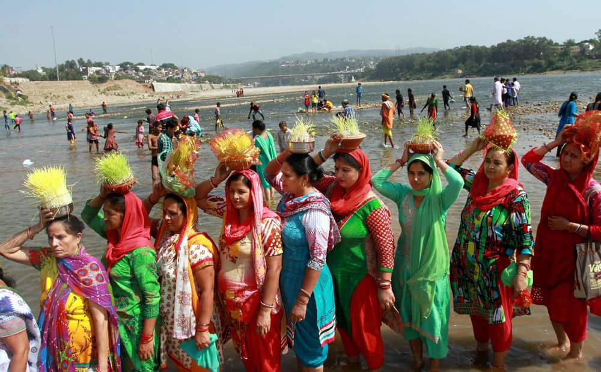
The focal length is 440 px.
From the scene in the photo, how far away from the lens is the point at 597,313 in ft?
10.1

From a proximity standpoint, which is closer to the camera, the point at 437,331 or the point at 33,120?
the point at 437,331

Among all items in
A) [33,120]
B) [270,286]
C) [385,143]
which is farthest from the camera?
[33,120]

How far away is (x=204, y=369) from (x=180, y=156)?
1295 mm

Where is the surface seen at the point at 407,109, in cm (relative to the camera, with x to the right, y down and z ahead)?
(679, -487, 2755)

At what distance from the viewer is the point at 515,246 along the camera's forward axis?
9.30ft

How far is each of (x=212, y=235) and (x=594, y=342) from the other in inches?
185

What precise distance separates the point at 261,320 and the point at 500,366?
1833mm

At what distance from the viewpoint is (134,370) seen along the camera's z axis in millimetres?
2662

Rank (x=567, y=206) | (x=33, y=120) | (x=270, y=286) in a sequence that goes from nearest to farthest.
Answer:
(x=270, y=286) → (x=567, y=206) → (x=33, y=120)

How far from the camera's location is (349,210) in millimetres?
2760

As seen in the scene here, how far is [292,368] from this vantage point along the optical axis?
3.42m

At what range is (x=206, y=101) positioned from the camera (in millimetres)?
60906

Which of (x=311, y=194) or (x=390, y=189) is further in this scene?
(x=390, y=189)

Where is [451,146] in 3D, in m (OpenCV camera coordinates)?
(4.48, -1.16, 12.95)

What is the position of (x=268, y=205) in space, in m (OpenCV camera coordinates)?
(-0.57, 0.35, 7.89)

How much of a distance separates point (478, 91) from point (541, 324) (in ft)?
145

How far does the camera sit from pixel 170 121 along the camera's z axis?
831 cm

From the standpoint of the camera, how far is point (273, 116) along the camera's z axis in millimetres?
28891

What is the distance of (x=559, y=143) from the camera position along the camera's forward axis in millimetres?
3098

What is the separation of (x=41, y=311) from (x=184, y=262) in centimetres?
83

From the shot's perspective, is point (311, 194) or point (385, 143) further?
point (385, 143)

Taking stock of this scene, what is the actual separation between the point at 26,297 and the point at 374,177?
159 inches
